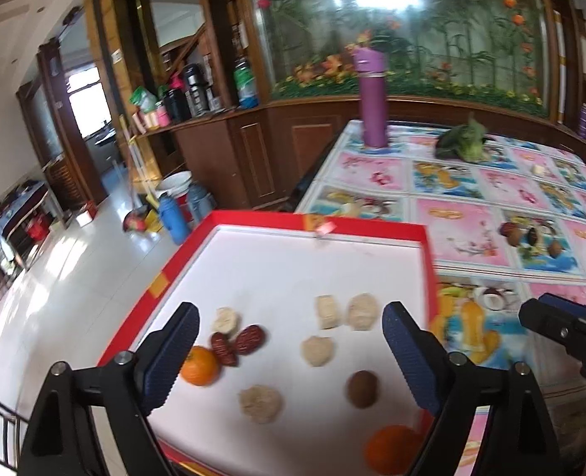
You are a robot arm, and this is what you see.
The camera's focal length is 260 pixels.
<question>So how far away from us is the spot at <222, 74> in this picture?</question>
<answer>Approx. 1246 millimeters</answer>
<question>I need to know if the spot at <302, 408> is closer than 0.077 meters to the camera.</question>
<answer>No</answer>
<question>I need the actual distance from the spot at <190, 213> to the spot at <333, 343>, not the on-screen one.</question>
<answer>Approx. 1657 millimeters</answer>
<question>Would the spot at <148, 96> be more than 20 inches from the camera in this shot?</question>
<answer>Yes</answer>
